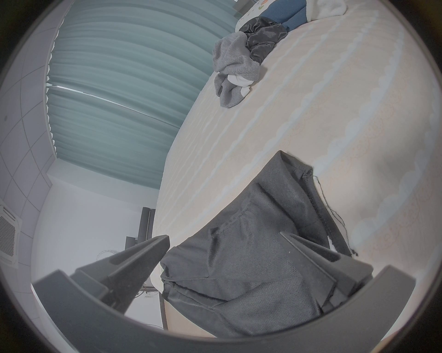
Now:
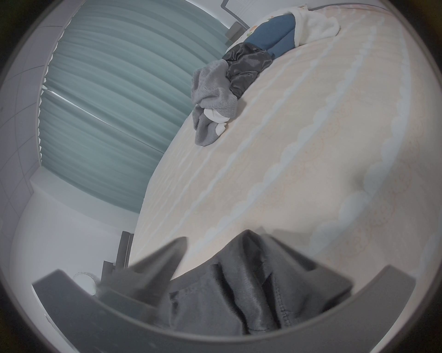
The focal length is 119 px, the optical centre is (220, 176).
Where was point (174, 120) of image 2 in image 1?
[187, 95]
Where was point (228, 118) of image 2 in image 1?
[252, 81]
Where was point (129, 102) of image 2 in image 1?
[141, 81]
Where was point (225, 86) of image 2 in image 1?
[247, 54]
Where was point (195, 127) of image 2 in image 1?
[218, 93]
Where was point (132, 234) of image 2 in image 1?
[152, 208]
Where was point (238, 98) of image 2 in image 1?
[260, 64]
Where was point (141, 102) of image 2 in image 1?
[153, 80]
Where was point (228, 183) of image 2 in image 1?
[258, 128]
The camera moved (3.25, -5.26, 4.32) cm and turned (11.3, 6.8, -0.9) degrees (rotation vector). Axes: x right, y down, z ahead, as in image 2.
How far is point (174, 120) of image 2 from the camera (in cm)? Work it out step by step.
Same point in image 1: (187, 95)
Lens distortion: too large to triangulate
Depth ≈ 130.2 cm
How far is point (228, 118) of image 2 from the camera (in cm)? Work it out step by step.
Same point in image 1: (252, 81)
Lens distortion: too large to triangulate
Depth ≈ 24.0 cm
